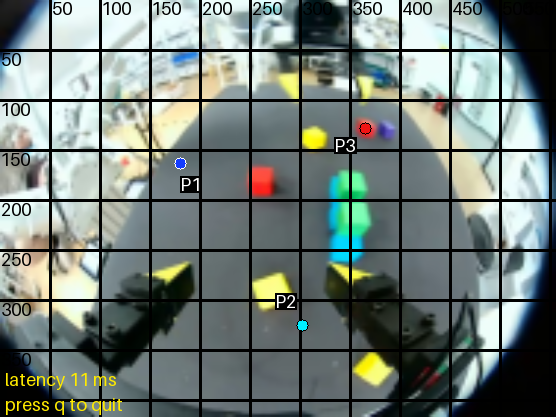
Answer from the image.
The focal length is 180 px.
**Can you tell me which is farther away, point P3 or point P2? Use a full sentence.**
Depth comparison of point P3 and point P2: the farther is point P3.

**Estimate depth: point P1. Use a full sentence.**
Measured from the camera, point P1 is 331 millimeters away.

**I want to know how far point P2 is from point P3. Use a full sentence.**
The distance of point P2 from point P3 is about 383 millimeters.

